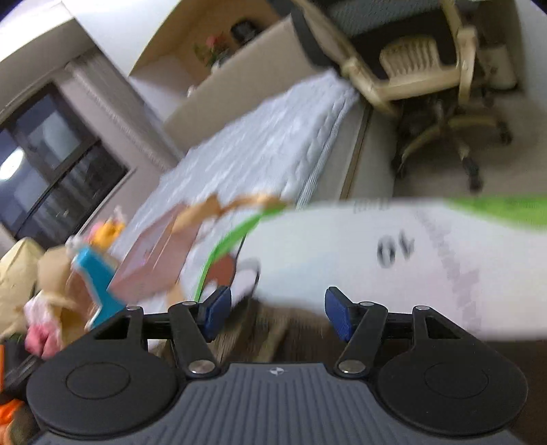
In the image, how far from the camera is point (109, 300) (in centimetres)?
47.6

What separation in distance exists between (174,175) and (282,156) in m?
1.087

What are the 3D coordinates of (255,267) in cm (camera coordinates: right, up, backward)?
(-2.2, -3.7, -26.8)

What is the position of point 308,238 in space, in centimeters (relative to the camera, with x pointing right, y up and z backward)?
(3.1, -0.6, -24.9)

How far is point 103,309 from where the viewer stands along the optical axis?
0.465 m

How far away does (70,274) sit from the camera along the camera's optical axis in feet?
1.643

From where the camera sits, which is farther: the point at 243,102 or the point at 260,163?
the point at 243,102

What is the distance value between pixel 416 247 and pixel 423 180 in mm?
907

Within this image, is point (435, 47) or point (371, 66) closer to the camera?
point (435, 47)

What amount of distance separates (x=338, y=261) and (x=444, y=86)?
73.2 centimetres

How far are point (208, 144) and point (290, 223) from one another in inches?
52.21

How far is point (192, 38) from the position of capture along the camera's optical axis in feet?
4.973

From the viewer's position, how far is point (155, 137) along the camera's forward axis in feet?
7.580

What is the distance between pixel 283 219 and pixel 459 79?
27.95 inches

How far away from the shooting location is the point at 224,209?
0.494 metres

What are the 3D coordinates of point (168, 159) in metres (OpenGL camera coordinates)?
(-1.137, 0.757, -2.435)

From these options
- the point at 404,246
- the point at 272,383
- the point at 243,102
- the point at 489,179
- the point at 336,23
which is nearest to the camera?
the point at 272,383

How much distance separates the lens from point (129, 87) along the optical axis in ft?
6.769

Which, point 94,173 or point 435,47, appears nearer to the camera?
point 435,47

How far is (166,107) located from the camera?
174.6 cm

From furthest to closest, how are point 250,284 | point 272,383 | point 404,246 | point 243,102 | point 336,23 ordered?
point 243,102
point 336,23
point 250,284
point 404,246
point 272,383

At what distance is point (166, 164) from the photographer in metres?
2.437

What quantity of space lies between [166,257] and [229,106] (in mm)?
1229
